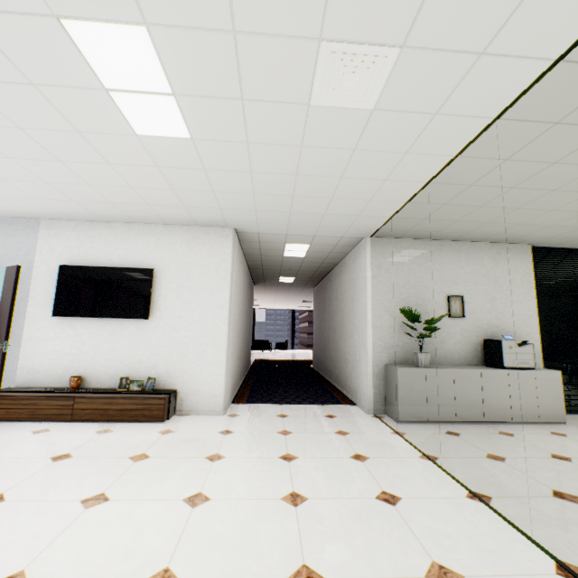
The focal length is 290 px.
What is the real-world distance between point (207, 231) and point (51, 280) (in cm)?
255

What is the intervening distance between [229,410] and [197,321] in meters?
1.55

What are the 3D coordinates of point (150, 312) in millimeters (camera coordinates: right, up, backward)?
(-2205, -366, -4598)

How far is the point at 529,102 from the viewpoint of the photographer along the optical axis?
2127 millimetres

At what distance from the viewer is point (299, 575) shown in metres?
1.55

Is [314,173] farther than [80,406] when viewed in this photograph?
No

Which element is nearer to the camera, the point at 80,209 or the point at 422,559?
the point at 422,559

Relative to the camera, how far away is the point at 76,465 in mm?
2703

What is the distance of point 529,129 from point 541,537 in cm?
302

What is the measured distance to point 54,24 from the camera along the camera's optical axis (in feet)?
5.47

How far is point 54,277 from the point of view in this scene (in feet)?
15.0

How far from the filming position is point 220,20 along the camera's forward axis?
5.31 ft

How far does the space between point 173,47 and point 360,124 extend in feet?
4.74

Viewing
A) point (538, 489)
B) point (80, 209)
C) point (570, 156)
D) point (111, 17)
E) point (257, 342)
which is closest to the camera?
point (111, 17)

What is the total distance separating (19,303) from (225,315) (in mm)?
3170

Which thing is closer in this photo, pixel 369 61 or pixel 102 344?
pixel 369 61

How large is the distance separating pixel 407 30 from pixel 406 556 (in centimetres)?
305

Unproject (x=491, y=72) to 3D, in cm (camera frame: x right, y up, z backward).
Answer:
(133, 142, -190)

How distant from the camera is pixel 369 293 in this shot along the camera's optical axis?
197 inches

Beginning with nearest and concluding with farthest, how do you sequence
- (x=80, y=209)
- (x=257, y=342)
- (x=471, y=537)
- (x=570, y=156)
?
(x=471, y=537) < (x=570, y=156) < (x=80, y=209) < (x=257, y=342)

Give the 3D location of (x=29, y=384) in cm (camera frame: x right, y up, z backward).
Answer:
(-389, -143, -433)

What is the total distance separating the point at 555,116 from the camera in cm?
226

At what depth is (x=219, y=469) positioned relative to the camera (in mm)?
2707
